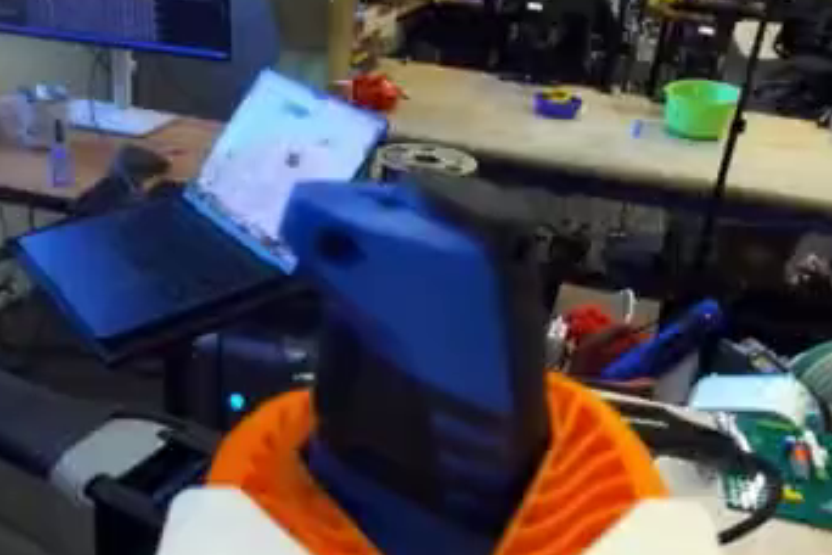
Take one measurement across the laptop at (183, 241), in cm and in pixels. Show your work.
Physical size ≈ 42.3 cm
Opposite edges: (69, 320), (371, 112)
Apparent size = √((371 − 69)² + (320 − 112)²) = 367 px
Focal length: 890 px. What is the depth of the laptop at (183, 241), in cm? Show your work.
Distance = focal length × physical size / apparent size = 890 × 42.3 / 367 = 102.6 cm
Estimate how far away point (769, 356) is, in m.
1.097
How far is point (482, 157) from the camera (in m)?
2.184
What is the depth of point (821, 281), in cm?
259.7
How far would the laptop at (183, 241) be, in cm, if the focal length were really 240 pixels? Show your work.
Distance = focal length × physical size / apparent size = 240 × 42.3 / 367 = 27.7 cm
